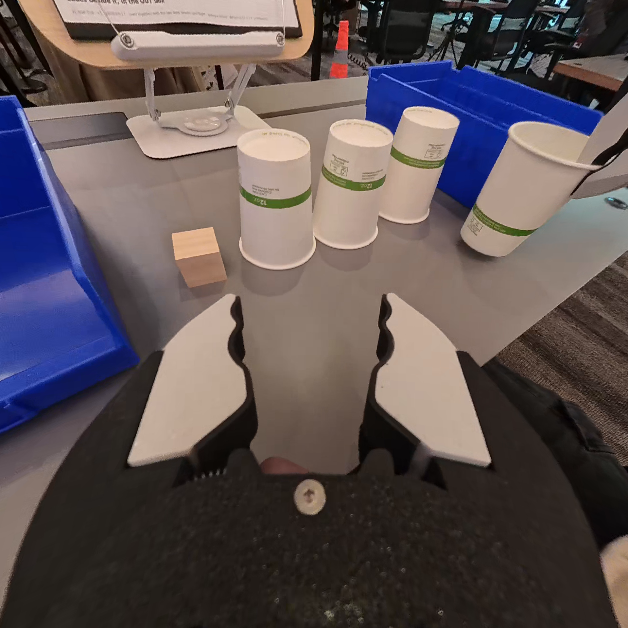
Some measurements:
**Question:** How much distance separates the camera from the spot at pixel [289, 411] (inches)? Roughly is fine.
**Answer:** 8 in

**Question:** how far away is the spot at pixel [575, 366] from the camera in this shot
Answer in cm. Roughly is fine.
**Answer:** 110 cm

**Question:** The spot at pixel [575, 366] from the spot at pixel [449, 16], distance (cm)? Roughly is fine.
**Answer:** 653 cm

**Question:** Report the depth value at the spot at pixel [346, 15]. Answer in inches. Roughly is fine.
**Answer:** 138 in

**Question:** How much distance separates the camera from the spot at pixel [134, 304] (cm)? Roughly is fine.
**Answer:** 25 cm

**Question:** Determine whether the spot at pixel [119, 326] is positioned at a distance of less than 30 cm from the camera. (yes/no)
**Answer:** Yes

